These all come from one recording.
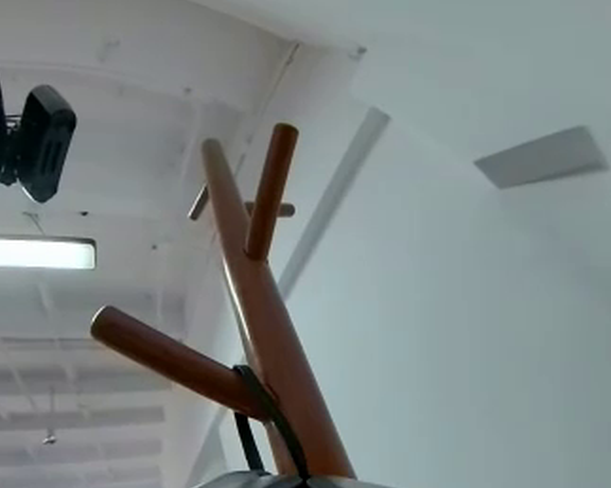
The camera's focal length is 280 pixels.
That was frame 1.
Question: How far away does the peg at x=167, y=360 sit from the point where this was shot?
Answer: 0.1 m.

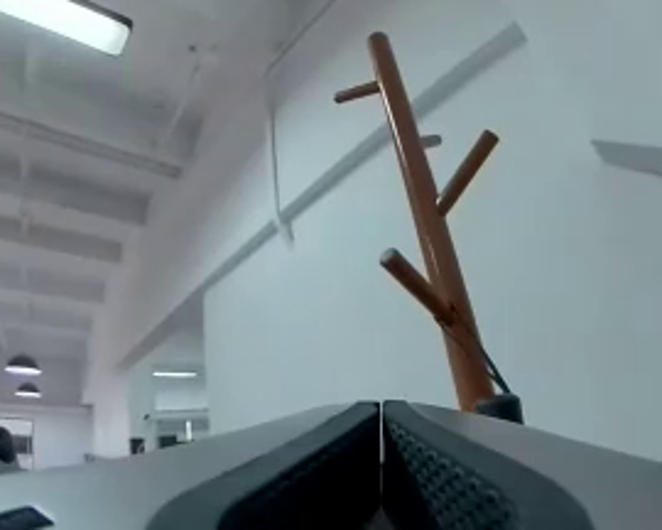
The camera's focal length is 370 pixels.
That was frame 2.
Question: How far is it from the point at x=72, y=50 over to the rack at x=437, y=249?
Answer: 2.8 m.

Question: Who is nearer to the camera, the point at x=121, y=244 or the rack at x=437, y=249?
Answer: The rack at x=437, y=249.

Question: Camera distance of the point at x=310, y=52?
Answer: 1.7 m.

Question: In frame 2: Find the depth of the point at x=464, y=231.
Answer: 1.0 m.

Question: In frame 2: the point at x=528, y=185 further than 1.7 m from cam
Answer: No.

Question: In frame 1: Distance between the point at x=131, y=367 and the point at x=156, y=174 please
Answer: 2.3 m.

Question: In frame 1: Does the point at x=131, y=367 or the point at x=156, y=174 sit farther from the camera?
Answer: The point at x=131, y=367.

